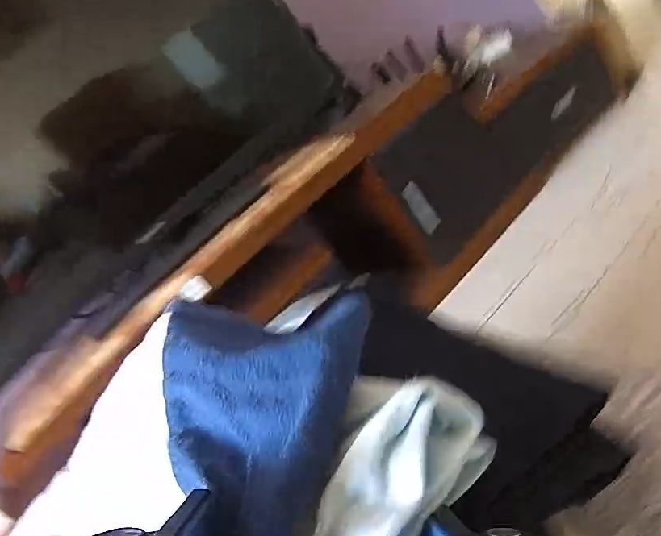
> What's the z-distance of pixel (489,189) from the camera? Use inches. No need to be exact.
55 in.
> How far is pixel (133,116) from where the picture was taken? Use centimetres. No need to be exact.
105 cm.
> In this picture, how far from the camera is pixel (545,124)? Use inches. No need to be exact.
60 in.
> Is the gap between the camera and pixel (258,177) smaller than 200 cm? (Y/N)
Y.
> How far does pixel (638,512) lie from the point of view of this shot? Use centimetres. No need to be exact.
20 cm.
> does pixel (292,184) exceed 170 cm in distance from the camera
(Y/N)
N.
